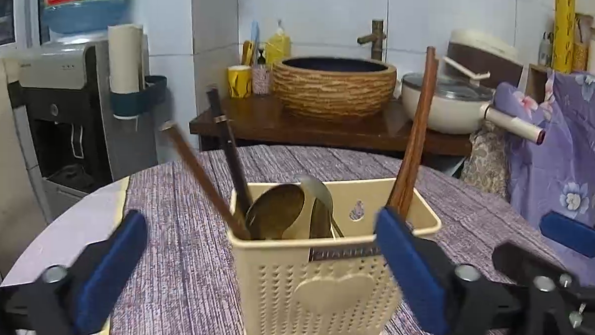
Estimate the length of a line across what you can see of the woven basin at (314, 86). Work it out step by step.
Physical size ≈ 34.1 cm
Edge pixels: (273, 86), (392, 90)
Apparent size = √((392 - 273)² + (90 - 86)²) = 119 px
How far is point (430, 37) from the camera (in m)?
1.022
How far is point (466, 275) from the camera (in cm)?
6.4
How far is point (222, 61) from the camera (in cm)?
106.5
